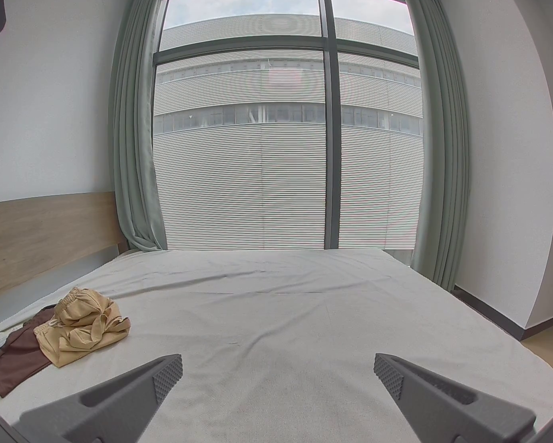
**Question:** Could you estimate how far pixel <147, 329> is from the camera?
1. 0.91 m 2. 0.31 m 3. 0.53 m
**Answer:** 3

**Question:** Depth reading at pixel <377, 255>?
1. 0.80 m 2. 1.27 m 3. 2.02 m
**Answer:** 2

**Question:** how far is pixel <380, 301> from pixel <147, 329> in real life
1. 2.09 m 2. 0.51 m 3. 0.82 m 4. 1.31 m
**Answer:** 3

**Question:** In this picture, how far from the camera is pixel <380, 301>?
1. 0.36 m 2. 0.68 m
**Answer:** 2

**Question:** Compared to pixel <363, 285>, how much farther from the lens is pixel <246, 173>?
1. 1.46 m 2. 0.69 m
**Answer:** 2

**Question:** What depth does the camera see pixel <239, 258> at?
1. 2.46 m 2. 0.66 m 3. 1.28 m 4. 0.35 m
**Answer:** 3

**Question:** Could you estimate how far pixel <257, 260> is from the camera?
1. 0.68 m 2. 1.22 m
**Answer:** 2

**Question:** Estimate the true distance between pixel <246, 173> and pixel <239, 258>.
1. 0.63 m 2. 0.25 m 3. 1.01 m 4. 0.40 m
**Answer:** 1

